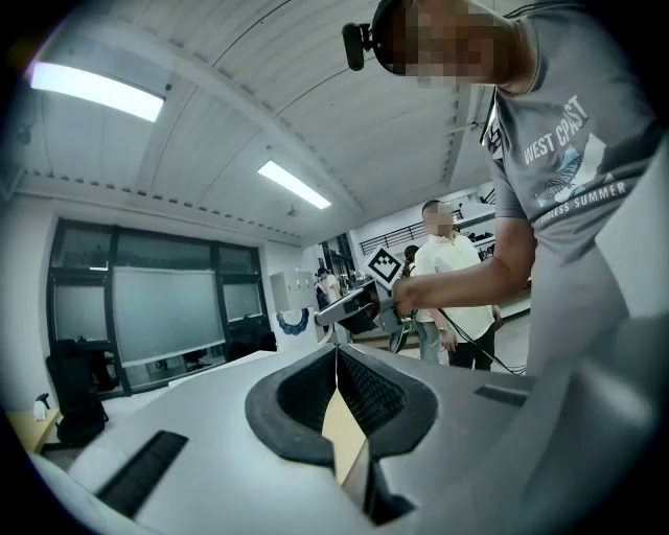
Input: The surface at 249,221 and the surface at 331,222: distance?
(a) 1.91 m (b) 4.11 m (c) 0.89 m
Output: (a)
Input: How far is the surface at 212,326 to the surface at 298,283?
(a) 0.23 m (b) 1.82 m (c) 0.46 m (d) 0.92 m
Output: (b)
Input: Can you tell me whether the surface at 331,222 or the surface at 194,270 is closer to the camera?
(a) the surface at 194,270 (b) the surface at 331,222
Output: (a)
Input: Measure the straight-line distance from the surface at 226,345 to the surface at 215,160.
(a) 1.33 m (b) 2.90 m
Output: (b)
